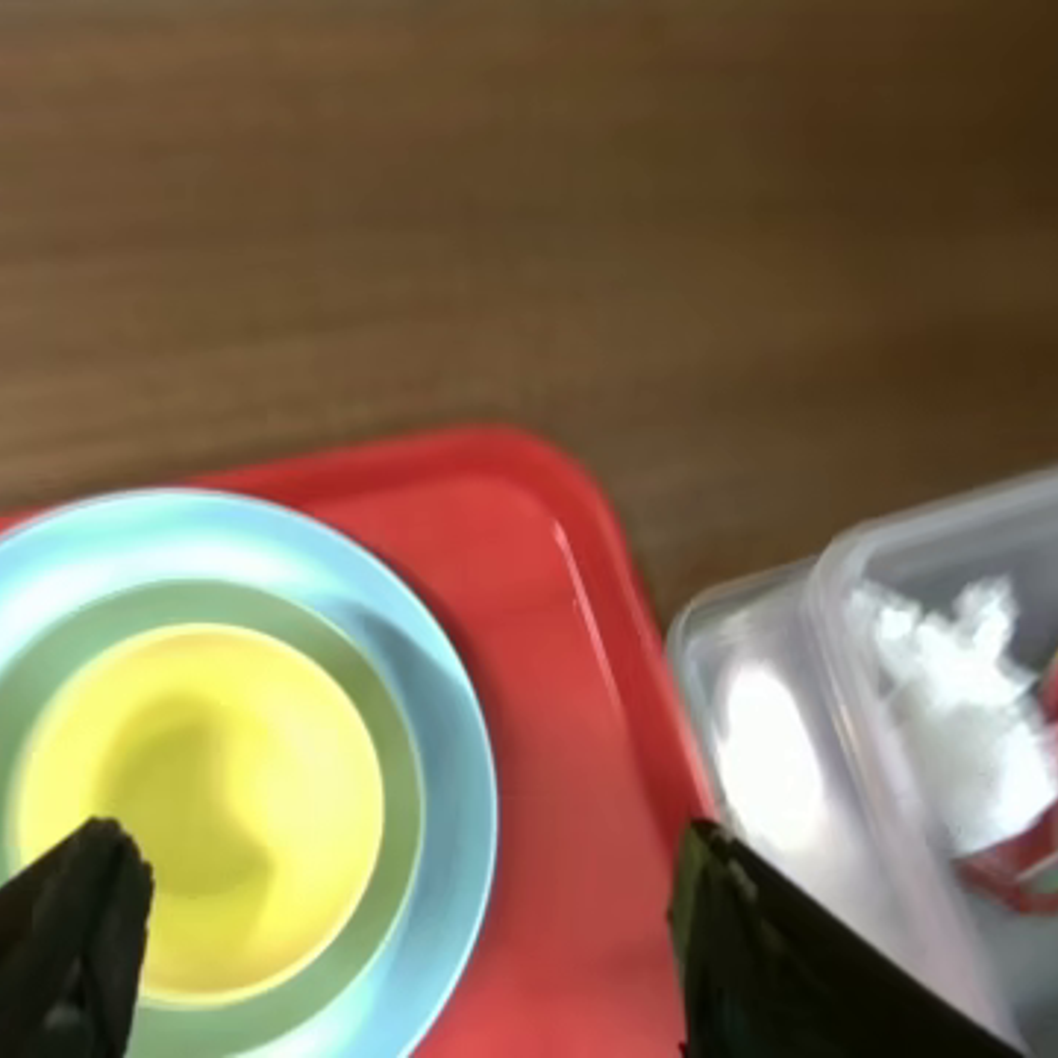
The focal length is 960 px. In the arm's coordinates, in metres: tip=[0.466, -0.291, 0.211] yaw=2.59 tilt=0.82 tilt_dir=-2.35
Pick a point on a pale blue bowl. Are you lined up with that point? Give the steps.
Pale blue bowl: pixel (124, 542)
Where the gripper would land if it went straight down: (246, 863)
Error right in the image ~ -0.043 m
Error up in the image ~ 0.090 m
Image right, in the arm's axes = (cos(yaw), sin(yaw)) = (cos(2.59), sin(2.59)) = (-0.852, 0.524)
Image up, in the arm's axes = (-sin(yaw), cos(yaw)) = (-0.524, -0.852)
Move = error right * image right + error up * image up = -0.043 * (-0.852, 0.524) + 0.090 * (-0.524, -0.852) = (-0.011, -0.099) m
Goal = tip + move = (0.466, -0.291) + (-0.011, -0.099) = (0.455, -0.390) m
Distance to move = sqrt((-0.011)**2 + (-0.099)**2) = 0.100 m
Lined up (within 0.02 m)? 0.100 >= 0.02, so no
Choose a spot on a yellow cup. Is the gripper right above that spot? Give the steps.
Yellow cup: pixel (195, 745)
Where the gripper would land if it went straight down: (246, 863)
Error right in the image ~ -0.017 m
Error up in the image ~ 0.033 m
Image right, in the arm's axes = (cos(yaw), sin(yaw)) = (cos(2.59), sin(2.59)) = (-0.852, 0.524)
Image up, in the arm's axes = (-sin(yaw), cos(yaw)) = (-0.524, -0.852)
Move = error right * image right + error up * image up = -0.017 * (-0.852, 0.524) + 0.033 * (-0.524, -0.852) = (-0.003, -0.037) m
Goal = tip + move = (0.466, -0.291) + (-0.003, -0.037) = (0.463, -0.328) m
Distance to move = sqrt((-0.003)**2 + (-0.037)**2) = 0.037 m
Lined up (within 0.02 m)? 0.037 >= 0.02, so no
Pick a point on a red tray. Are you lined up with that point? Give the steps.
Red tray: pixel (471, 504)
Where the gripper would land if it went straight down: (246, 863)
Error right in the image ~ 0.070 m
Error up in the image ~ 0.121 m
Image right, in the arm's axes = (cos(yaw), sin(yaw)) = (cos(2.59), sin(2.59)) = (-0.852, 0.524)
Image up, in the arm's axes = (-sin(yaw), cos(yaw)) = (-0.524, -0.852)
Move = error right * image right + error up * image up = 0.070 * (-0.852, 0.524) + 0.121 * (-0.524, -0.852) = (-0.123, -0.066) m
Goal = tip + move = (0.466, -0.291) + (-0.123, -0.066) = (0.343, -0.357) m
Distance to move = sqrt((-0.123)**2 + (-0.066)**2) = 0.140 m
Lined up (within 0.02 m)? 0.140 >= 0.02, so no
